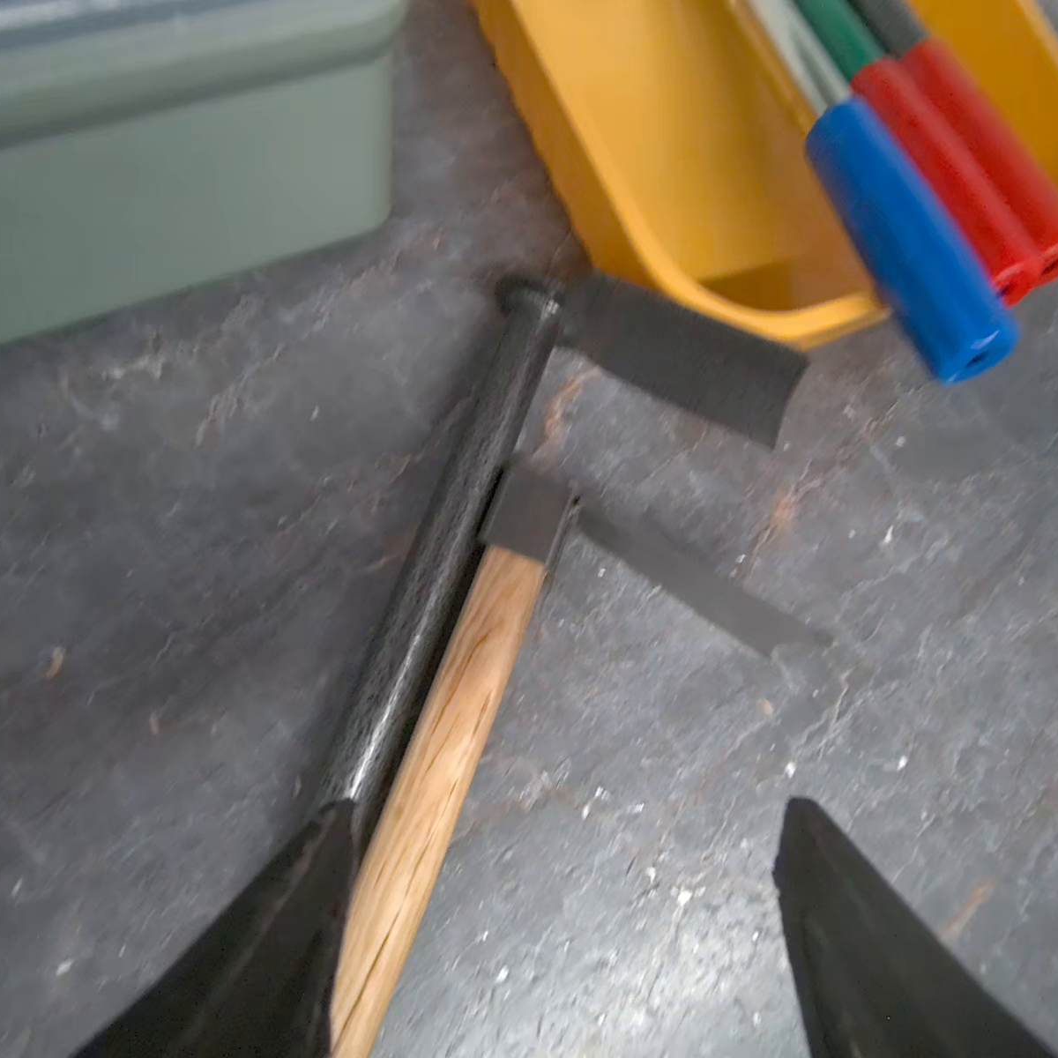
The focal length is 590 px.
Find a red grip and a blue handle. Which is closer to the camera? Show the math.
Red grip: at (937, 152), depth ≈ 22.2 cm
Blue handle: at (955, 317), depth ≈ 19.0 cm
Comparison: 19.0 < 22.2
Answer: blue handle
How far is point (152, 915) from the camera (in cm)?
19.6
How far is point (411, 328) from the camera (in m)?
0.263
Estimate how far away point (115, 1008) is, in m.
0.188
